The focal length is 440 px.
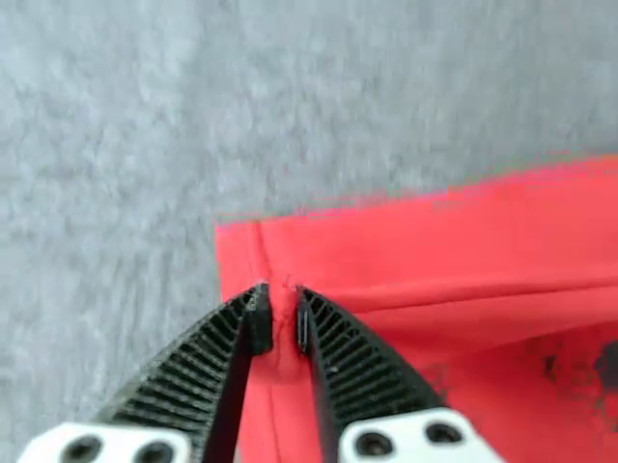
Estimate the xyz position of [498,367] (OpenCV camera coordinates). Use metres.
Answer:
(0.074, 0.052, 0.163)

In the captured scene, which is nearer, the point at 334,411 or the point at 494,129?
the point at 334,411

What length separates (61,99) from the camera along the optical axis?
0.709ft

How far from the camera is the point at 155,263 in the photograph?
0.672 ft

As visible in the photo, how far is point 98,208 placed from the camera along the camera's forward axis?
0.209 metres

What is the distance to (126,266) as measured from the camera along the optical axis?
0.205 metres

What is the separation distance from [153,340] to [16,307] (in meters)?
0.066

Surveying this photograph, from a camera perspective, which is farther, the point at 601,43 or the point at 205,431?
the point at 601,43

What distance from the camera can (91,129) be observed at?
21.4 cm

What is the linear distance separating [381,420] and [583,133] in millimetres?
189

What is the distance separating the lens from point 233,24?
22.0 cm

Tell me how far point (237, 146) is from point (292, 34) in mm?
63

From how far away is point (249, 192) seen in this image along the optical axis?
20.9cm

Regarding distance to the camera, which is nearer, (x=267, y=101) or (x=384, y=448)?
(x=384, y=448)

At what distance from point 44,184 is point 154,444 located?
17.9cm

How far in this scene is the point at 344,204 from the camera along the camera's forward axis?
0.208 m

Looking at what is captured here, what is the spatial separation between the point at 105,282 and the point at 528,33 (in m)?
0.232

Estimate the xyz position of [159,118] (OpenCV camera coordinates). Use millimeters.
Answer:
(-67, -52, 214)

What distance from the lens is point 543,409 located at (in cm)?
16.0

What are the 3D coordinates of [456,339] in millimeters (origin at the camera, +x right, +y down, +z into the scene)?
(56, 40, 155)

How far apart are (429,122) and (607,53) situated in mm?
90
